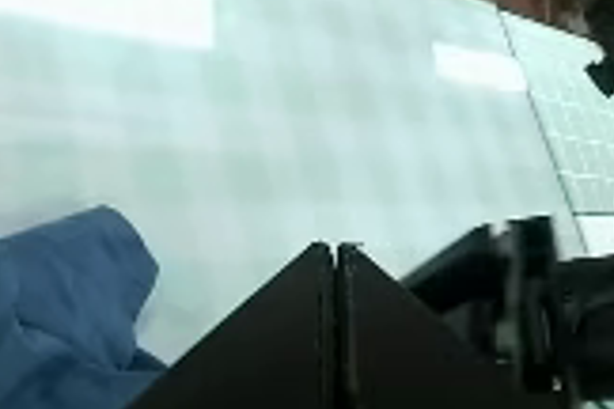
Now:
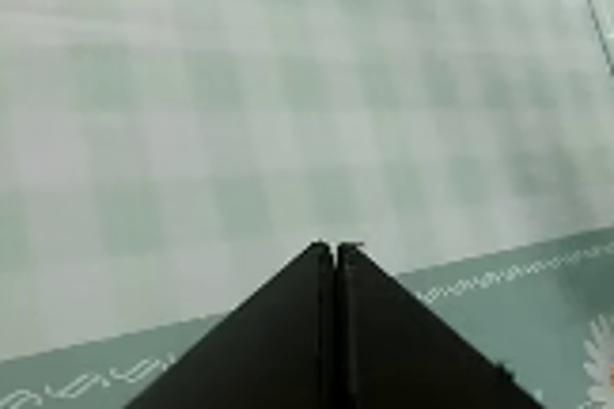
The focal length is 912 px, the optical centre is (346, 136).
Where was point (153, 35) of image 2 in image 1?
[104, 131]
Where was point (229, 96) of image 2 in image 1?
[176, 187]
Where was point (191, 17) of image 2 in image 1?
[141, 114]
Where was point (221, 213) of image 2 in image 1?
[166, 297]
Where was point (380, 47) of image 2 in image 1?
[325, 143]
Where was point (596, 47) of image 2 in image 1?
[540, 145]
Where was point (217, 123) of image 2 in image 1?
[164, 212]
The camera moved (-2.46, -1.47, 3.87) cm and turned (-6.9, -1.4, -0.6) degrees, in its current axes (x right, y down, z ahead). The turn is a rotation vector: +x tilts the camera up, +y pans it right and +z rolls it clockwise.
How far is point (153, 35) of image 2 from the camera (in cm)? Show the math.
In image 1: (104, 131)
Lens distortion: small
With the camera's turn undone = (104, 131) rotated by (6.9, 1.4, 0.6) degrees = (127, 18)
Parallax in x = 127 - 153 = -26 px
Pixels from centre = 127 - 346 = -219 px
Depth = (focal length * move right - pixels from centre * move ahead) / parallax = (912 * (-2.46) - (-219) * 3.87) / (-26) = (-2243.52 - (-847.53)) / (-26) = -1395.99 / (-26) = 53.7 cm
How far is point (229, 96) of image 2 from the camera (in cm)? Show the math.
In image 1: (176, 187)
Lens distortion: small
With the camera's turn undone = (176, 187) rotated by (6.9, 1.4, 0.6) degrees = (199, 75)
Parallax in x = 199 - 229 = -30 px
Pixels from centre = 199 - 346 = -147 px
Depth = (focal length * move right - pixels from centre * move ahead) / parallax = (912 * (-2.46) - (-147) * 3.87) / (-30) = (-2243.52 - (-568.89)) / (-30) = -1674.63 / (-30) = 55.8 cm
